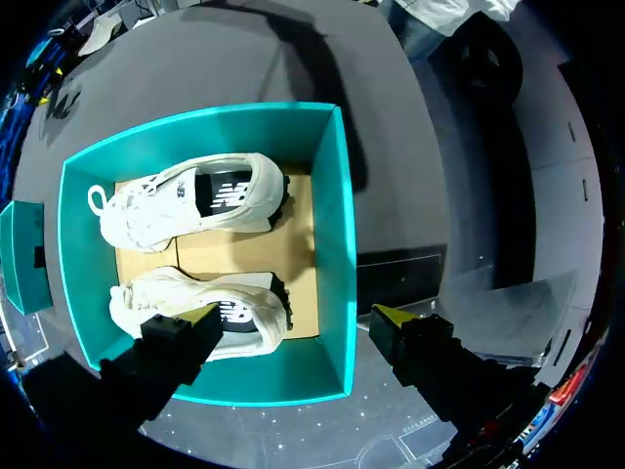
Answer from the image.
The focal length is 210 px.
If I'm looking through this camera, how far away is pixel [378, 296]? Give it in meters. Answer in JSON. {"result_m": 0.328}
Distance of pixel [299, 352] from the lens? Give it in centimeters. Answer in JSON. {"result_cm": 26.0}
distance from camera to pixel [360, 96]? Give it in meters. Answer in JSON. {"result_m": 0.320}
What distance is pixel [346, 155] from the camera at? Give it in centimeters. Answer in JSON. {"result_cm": 17.0}
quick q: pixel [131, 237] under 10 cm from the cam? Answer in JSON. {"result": false}
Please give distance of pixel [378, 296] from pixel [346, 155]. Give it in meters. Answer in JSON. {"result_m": 0.253}
